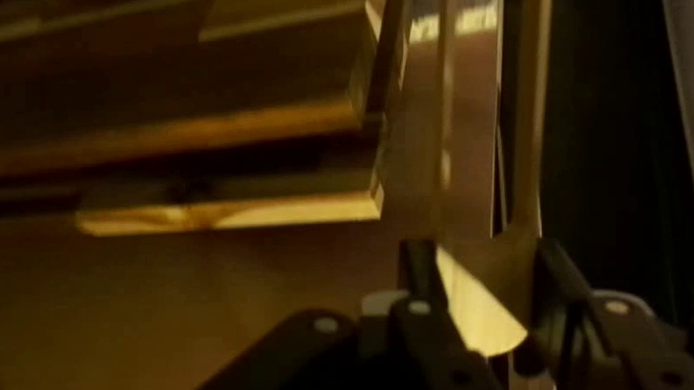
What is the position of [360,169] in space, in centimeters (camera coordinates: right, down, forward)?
(0.9, -1.6, 40.3)

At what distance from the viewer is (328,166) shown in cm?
41.2

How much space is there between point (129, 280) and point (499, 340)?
0.40 metres

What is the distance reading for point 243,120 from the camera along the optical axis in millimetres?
358

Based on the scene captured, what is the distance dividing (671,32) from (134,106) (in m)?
0.42

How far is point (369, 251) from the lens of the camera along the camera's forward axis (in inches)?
17.72

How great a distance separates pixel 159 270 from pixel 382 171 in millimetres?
203

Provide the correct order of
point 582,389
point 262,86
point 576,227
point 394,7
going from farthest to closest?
point 394,7, point 576,227, point 262,86, point 582,389

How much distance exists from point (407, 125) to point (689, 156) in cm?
20.7

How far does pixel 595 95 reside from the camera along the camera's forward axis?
0.52 m

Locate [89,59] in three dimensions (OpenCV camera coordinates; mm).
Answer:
(-172, -90, 442)

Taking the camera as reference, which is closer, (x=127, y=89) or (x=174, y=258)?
(x=127, y=89)

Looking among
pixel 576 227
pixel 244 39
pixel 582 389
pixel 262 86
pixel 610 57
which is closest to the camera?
pixel 582 389

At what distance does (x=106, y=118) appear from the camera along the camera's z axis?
0.40 metres

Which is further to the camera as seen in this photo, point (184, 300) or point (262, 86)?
point (184, 300)

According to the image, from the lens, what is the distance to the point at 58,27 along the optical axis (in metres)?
0.48

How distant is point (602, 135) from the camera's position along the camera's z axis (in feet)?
1.60

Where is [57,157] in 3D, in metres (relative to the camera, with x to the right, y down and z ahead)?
(-0.179, -0.023, 0.408)

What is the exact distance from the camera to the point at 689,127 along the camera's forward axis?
461 millimetres

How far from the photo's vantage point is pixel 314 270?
0.45m

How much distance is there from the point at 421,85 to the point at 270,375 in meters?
0.46

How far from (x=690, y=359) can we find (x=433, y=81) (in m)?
0.46

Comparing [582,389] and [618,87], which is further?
[618,87]
